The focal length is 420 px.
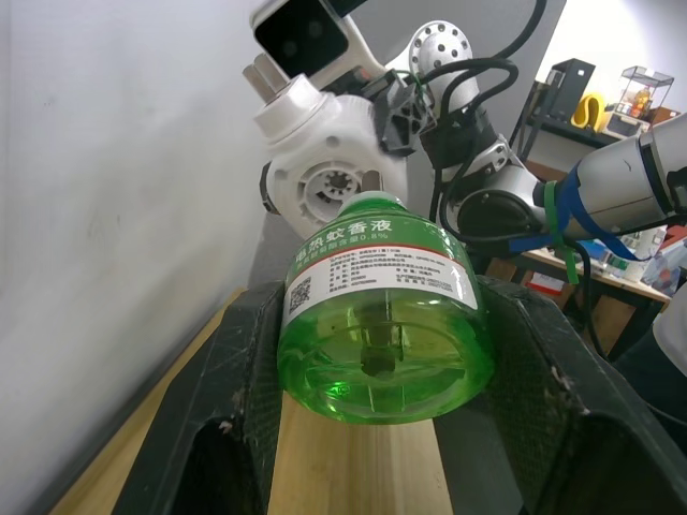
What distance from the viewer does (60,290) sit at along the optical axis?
0.235m

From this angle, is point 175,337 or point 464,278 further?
point 175,337

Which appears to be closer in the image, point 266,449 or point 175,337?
point 266,449

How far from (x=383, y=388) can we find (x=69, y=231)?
213 millimetres

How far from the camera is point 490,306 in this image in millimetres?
81

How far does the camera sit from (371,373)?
0.081 metres

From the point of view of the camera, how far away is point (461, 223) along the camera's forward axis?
353 mm

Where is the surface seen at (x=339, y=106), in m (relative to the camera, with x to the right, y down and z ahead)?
(-0.001, -0.063, 0.182)

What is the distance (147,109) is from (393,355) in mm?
250

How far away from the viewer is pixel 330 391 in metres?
0.084

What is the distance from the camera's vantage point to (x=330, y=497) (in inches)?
11.69

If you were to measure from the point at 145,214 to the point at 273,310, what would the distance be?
0.843 ft

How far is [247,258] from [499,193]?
371mm

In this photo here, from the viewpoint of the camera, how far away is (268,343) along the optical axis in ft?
0.247

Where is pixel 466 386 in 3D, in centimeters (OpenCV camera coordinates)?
(2.5, 2.6, 8.3)

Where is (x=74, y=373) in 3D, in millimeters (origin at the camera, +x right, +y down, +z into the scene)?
(-174, 79, 275)

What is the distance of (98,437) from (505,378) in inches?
14.05

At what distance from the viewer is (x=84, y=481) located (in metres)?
0.260

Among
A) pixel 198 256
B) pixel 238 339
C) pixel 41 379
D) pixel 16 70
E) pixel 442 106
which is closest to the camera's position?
pixel 238 339

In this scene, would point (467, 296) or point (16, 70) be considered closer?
point (467, 296)

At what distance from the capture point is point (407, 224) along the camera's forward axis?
0.085 m

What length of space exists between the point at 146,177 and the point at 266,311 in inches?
9.82

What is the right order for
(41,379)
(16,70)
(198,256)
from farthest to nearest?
(198,256), (41,379), (16,70)
